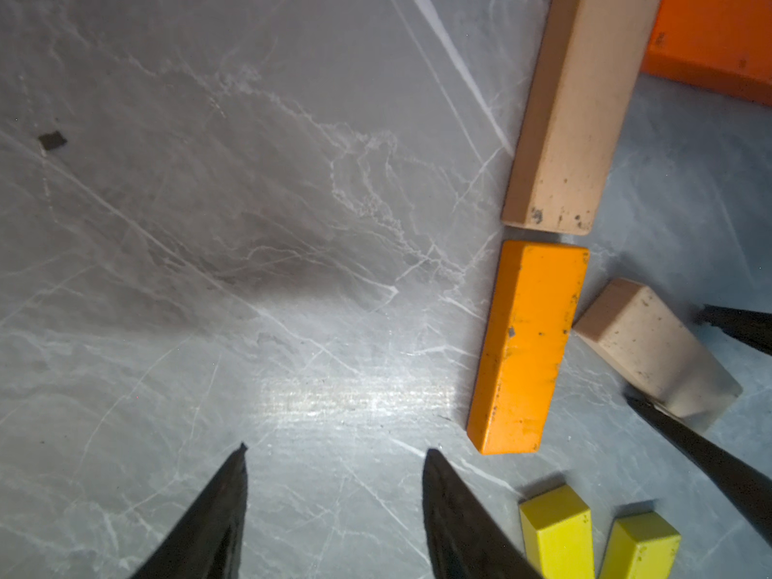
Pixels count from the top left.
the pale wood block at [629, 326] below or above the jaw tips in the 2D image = Above.
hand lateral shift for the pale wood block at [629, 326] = 0.12 metres to the right.
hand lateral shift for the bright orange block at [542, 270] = 0.08 metres to the right.
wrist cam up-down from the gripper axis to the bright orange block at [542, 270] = 0.04 metres up.
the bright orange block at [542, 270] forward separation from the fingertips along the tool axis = 0.05 metres.
